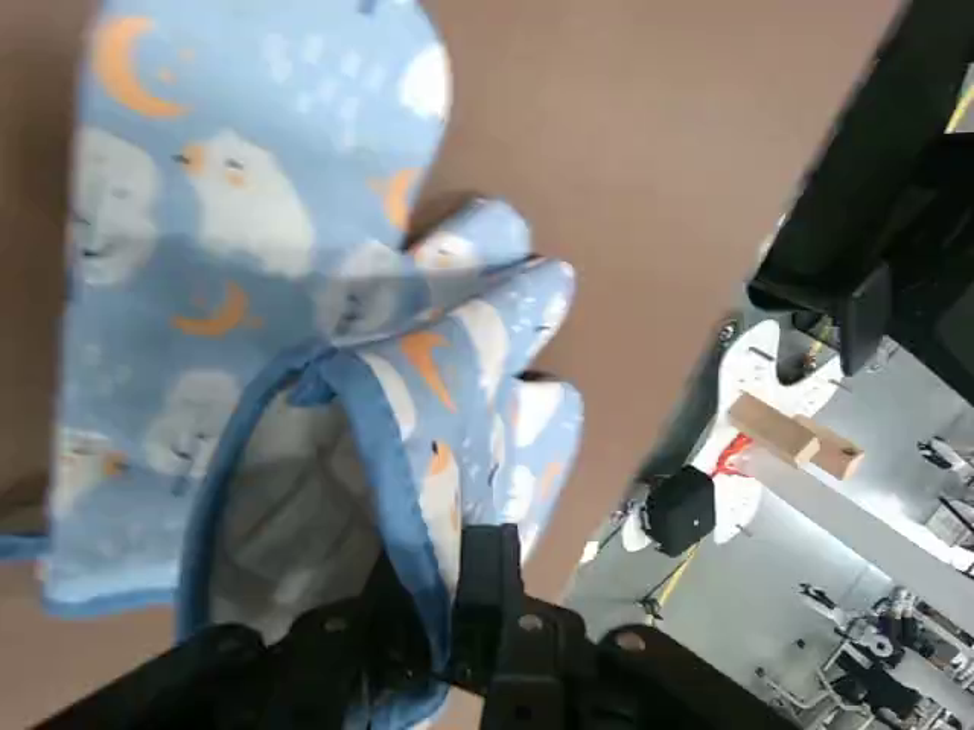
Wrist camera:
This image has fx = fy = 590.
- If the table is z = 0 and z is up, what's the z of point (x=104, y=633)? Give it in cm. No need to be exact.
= 0
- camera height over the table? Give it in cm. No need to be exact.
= 22
